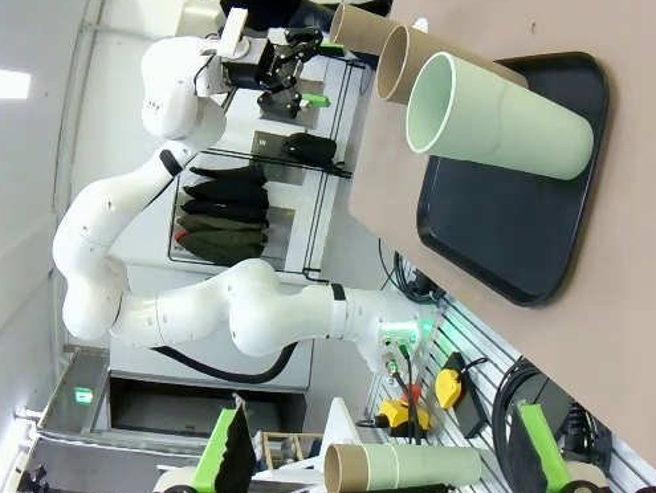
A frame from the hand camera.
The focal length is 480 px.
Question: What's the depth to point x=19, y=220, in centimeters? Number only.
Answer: 323

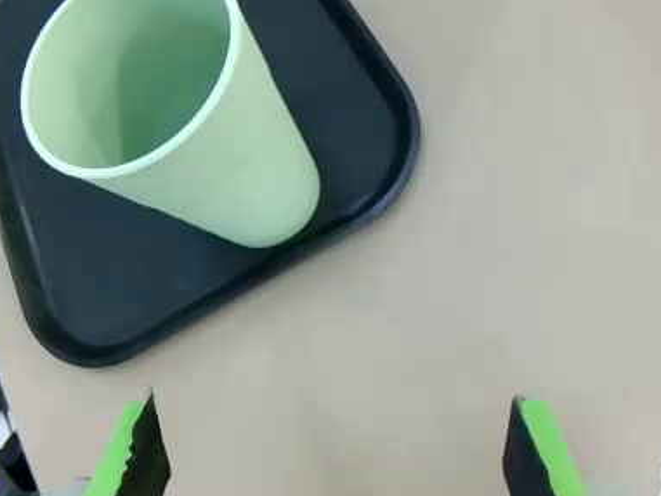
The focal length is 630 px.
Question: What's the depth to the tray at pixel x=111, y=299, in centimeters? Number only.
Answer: 36

